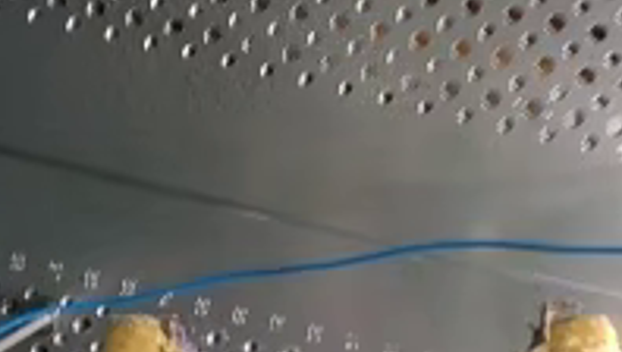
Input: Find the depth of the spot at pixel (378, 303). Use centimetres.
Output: 47 centimetres
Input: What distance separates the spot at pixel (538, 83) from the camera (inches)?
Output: 18 inches
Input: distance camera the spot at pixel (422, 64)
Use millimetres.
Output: 454 millimetres
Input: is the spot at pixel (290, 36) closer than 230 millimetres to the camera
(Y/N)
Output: N
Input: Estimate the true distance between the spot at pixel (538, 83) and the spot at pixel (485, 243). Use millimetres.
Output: 81 millimetres
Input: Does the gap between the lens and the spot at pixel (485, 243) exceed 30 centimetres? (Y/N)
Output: Y
